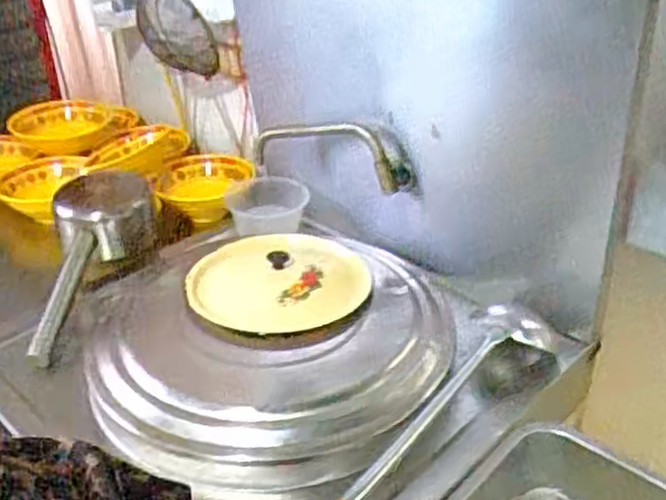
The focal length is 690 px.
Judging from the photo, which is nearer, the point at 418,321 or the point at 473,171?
the point at 418,321

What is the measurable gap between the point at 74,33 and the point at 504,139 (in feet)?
4.42

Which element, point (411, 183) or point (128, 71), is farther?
point (128, 71)

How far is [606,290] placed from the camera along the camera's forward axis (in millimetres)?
952

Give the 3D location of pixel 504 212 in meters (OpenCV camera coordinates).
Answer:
(0.276, -0.061, 1.114)

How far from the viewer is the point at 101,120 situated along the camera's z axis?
145.1cm

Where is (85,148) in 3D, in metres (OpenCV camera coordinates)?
(-0.503, -0.206, 1.407)

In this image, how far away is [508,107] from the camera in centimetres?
101.5

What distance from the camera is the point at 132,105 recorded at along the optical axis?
1698mm

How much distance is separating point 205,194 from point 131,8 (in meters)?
0.42

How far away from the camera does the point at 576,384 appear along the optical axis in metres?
1.00

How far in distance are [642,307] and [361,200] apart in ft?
1.49

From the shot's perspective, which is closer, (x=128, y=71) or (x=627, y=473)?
(x=627, y=473)

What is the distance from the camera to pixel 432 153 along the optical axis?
1029 millimetres

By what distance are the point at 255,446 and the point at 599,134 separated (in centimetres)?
66.1

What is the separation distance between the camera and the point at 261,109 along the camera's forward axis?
1.55 meters

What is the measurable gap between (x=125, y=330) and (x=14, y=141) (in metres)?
0.67

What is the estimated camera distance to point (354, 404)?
0.79 metres

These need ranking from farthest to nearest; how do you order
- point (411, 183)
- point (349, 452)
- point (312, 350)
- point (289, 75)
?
point (289, 75) > point (411, 183) > point (312, 350) > point (349, 452)

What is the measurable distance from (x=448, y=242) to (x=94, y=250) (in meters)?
0.57

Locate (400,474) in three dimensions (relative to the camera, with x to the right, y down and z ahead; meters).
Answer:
(0.074, 0.244, 0.754)

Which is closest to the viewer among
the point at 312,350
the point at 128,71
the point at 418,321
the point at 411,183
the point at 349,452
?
the point at 349,452

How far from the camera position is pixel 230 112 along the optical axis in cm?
146.4
